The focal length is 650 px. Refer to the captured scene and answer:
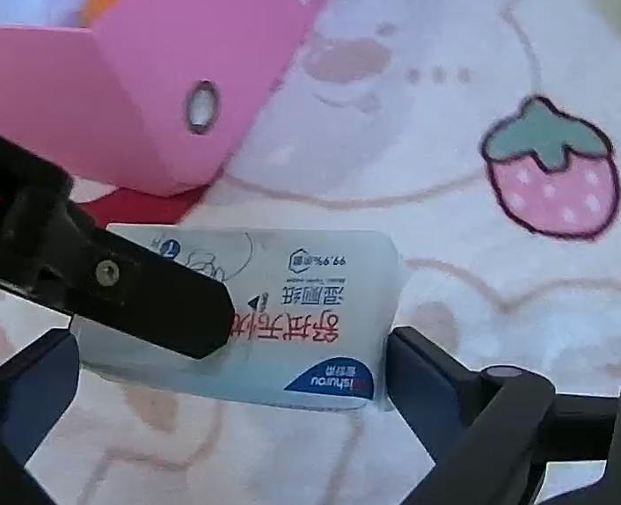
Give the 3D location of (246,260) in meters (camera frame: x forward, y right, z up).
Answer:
(0.155, -0.015, -0.002)

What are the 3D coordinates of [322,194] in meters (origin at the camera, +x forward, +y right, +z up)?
(0.302, 0.006, 0.026)

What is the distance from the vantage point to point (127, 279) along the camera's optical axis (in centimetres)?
11.5

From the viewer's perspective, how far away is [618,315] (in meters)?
0.229

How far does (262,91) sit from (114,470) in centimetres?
20.7

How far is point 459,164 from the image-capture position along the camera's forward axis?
292 mm

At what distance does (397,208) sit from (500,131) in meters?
0.064

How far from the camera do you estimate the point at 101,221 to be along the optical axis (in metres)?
0.322

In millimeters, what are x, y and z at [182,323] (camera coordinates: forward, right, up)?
(130, -25, -14)

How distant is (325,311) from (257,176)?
18.9 centimetres

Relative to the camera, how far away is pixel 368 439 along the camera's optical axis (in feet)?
0.743

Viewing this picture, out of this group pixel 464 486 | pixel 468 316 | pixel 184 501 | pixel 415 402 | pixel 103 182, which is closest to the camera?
pixel 464 486

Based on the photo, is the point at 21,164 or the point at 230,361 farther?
the point at 230,361

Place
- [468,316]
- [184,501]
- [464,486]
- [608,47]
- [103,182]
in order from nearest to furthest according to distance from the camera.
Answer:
1. [464,486]
2. [184,501]
3. [468,316]
4. [608,47]
5. [103,182]

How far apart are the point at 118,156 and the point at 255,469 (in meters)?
0.163

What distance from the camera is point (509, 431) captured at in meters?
0.083

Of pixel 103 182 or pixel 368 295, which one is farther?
pixel 103 182

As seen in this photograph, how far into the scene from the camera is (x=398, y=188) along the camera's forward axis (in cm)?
29.3

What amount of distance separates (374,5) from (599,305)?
22.8 cm

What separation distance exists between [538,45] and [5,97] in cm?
28.0

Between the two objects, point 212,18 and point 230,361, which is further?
point 212,18

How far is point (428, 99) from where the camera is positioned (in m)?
0.319

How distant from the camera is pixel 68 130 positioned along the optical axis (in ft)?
0.998
